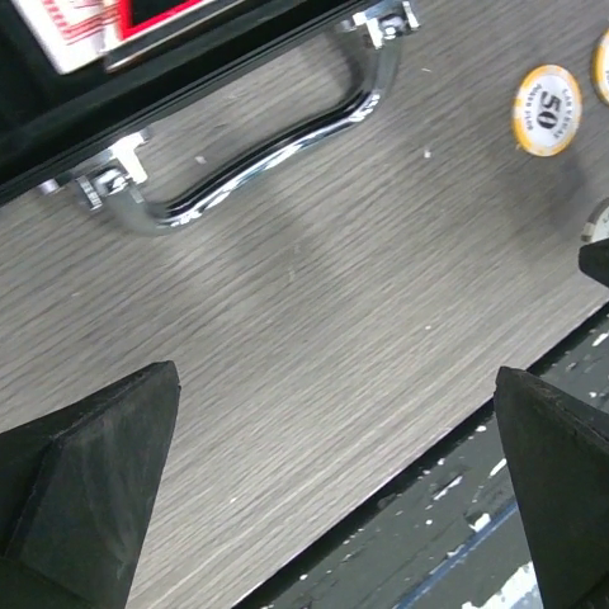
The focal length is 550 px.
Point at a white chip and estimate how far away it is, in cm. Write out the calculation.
Position in the image: (547, 113)
Edges: (540, 154), (555, 65)
Span in the image = sqrt((555 - 540)**2 + (154 - 65)**2) = 90 px
True span ~ 3.9 cm
Distance from the camera = focal length * true span / span in the image = 550 * 3.9 / 90 = 23.8 cm
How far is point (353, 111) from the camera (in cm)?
20.5
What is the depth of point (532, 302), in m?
0.280
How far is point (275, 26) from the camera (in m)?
0.160
